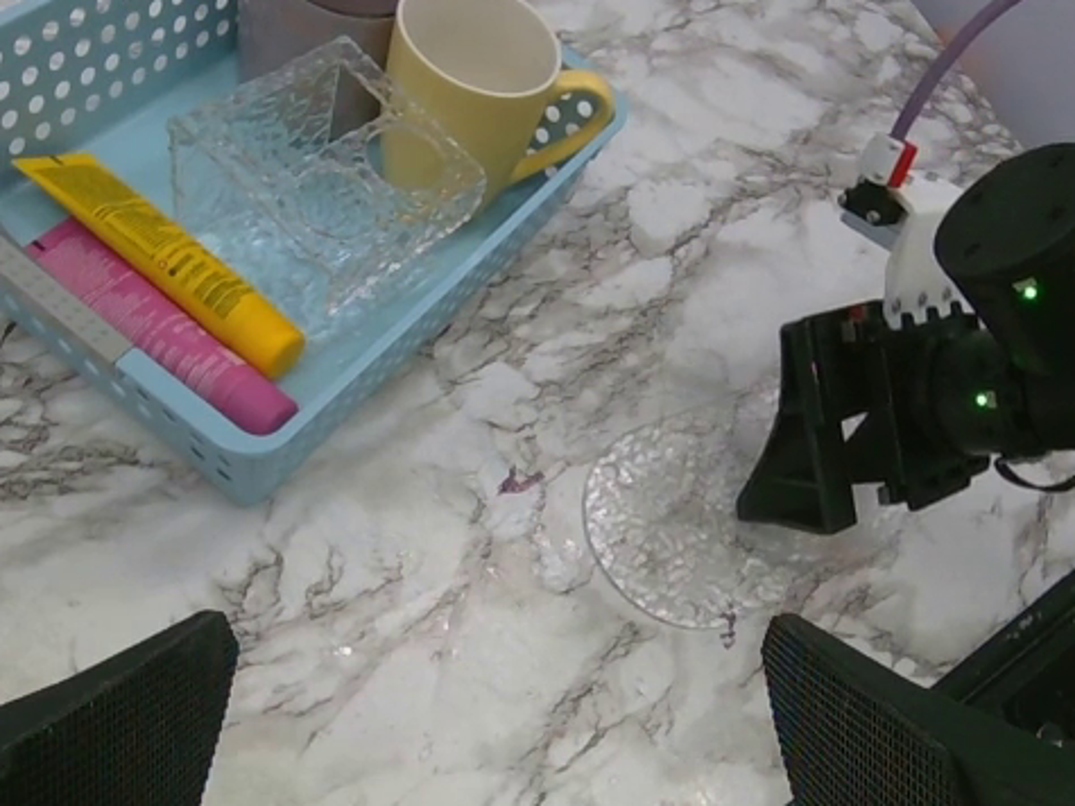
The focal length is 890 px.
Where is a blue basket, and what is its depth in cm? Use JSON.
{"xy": [114, 53], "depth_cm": 41.9}
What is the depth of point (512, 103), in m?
0.410
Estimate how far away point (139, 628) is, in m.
0.371
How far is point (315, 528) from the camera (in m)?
0.413
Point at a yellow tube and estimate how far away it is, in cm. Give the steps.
Position in the image: (80, 182)
Edges: (50, 156), (293, 363)
Apparent span = √((293 - 50)² + (363 - 156)²) = 319 px
Actual span ≈ 15.2 cm
Depth = focal length · actual span / apparent span = 890 · 15.2 / 319 = 42.4 cm
